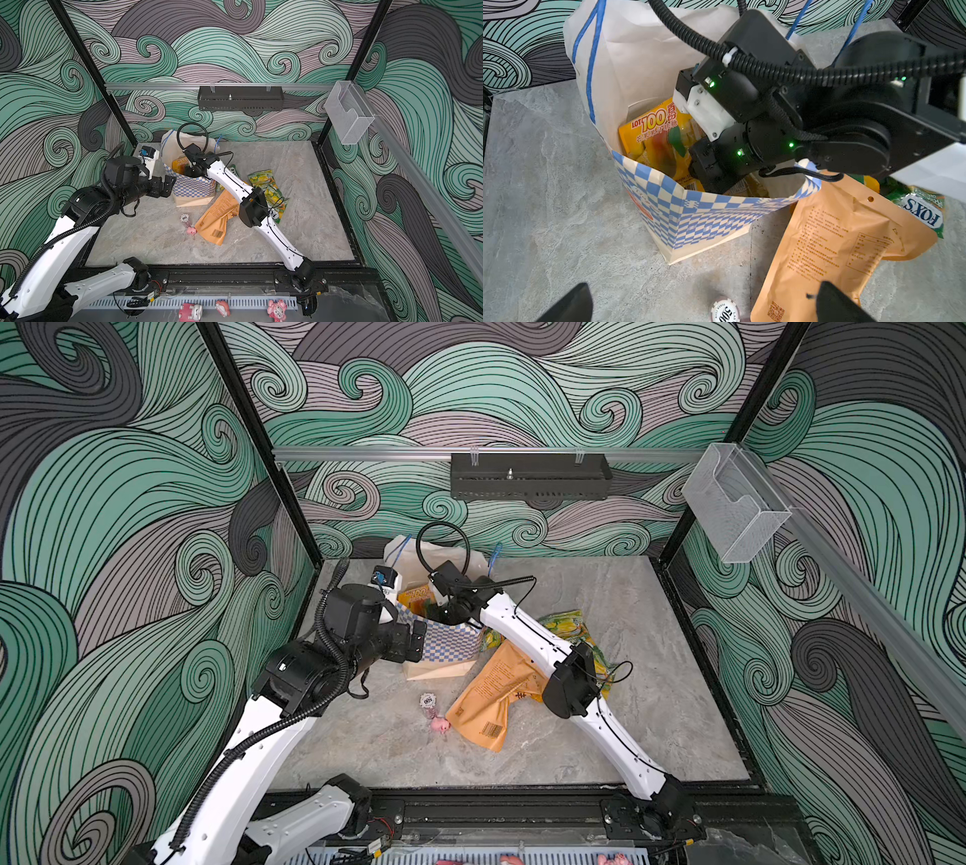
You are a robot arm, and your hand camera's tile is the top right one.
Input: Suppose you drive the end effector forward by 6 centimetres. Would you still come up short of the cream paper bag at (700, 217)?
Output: yep
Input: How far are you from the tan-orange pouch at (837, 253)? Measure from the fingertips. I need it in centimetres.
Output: 32 centimetres
